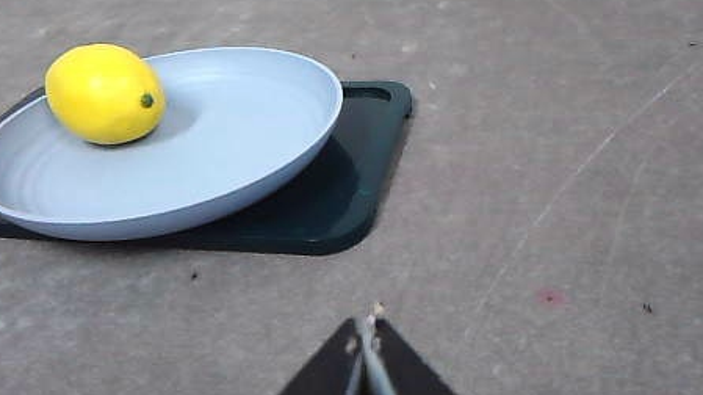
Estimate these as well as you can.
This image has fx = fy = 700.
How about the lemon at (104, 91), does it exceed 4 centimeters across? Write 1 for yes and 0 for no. 1
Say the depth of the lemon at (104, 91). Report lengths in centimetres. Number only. 38.4
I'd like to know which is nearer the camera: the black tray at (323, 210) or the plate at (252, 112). black tray
